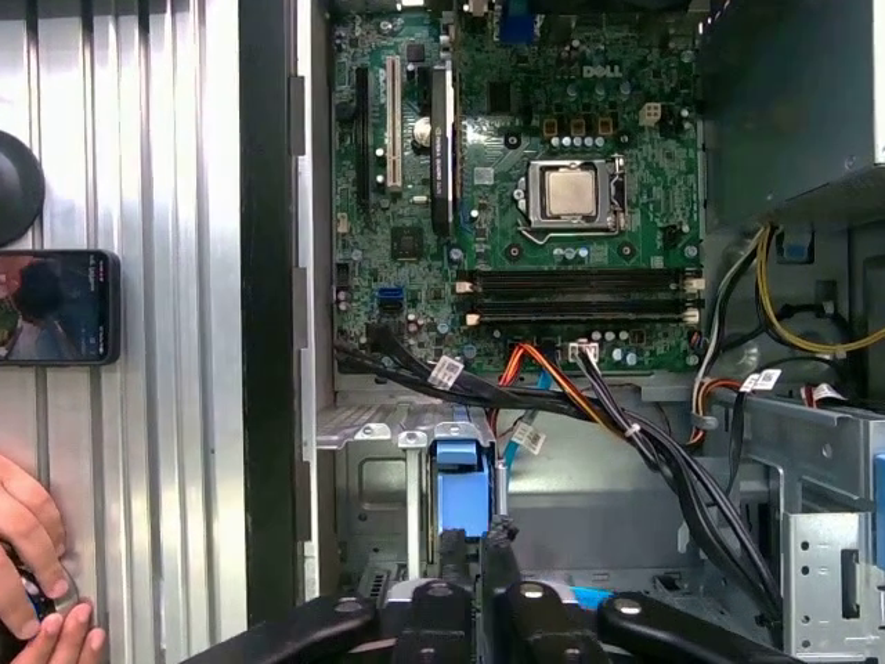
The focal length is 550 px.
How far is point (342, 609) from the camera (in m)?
0.103
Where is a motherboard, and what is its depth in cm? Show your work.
Pixel: (517, 158)
Opposite edges: (335, 191), (697, 191)
Apparent span = 697 - 335 = 362 px
Actual span ≈ 24.2 cm
Distance from the camera = focal length × actual span / apparent span = 550 × 24.2 / 362 = 36.8 cm
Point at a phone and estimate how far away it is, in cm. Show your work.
Pixel: (60, 296)
Opposite edges: (60, 251), (60, 365)
Apparent span = 365 - 251 = 114 px
Actual span ≈ 7.8 cm
Distance from the camera = focal length × actual span / apparent span = 550 × 7.8 / 114 = 37.6 cm
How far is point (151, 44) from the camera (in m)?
0.383
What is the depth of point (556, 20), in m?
0.357
